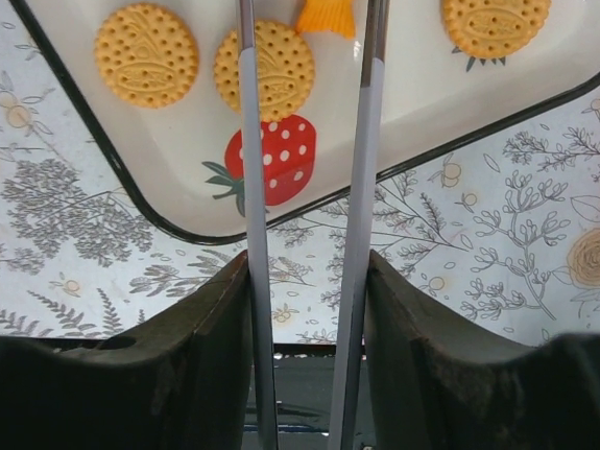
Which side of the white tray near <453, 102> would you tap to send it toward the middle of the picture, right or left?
right
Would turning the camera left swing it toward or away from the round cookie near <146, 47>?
toward
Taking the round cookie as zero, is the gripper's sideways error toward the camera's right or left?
right
